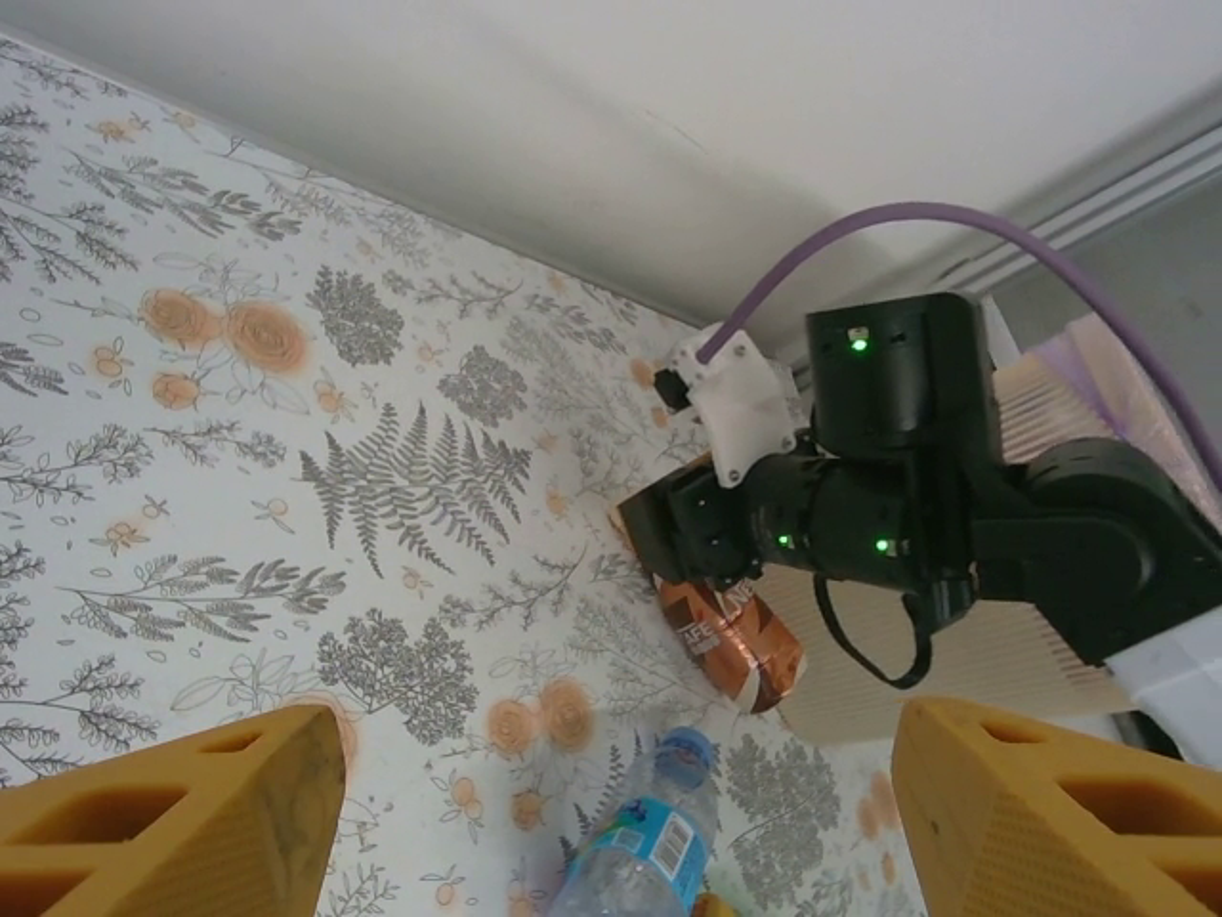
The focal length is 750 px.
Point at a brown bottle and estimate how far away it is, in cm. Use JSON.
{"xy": [730, 644], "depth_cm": 47.8}
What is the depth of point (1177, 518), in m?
0.255
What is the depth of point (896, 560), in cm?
30.2
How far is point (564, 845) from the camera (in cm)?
37.7
